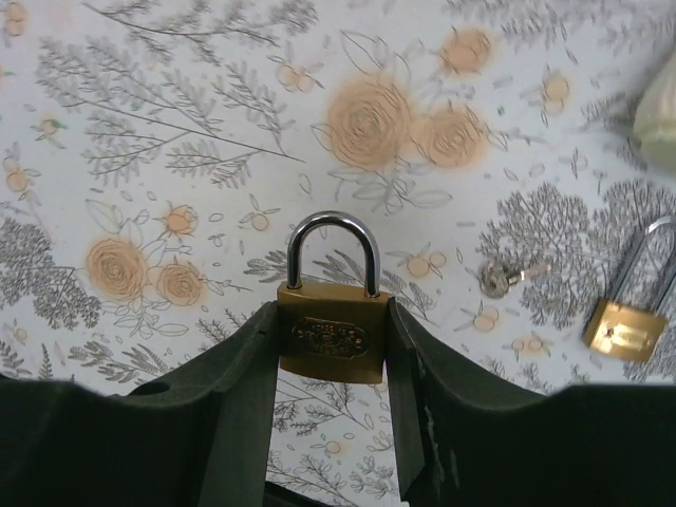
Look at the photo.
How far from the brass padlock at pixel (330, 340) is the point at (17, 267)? The distance is about 236mm.
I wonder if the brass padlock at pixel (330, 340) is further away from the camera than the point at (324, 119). No.
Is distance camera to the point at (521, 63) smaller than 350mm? Yes.
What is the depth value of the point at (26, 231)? That's 252mm.
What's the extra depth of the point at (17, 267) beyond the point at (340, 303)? Approximately 128mm.
